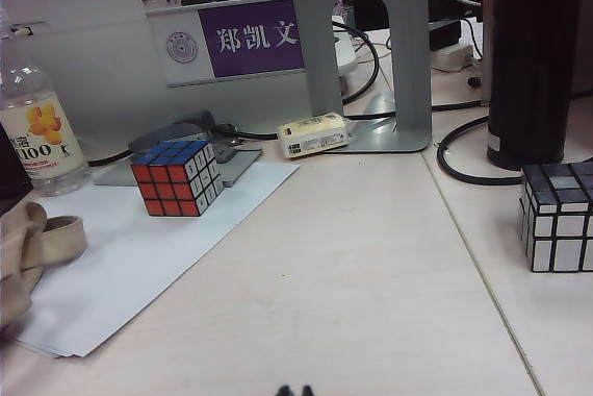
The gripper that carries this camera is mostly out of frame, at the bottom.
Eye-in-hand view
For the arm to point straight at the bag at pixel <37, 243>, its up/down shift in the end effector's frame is 15.9 cm down.
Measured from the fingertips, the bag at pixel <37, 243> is 39.9 cm away.
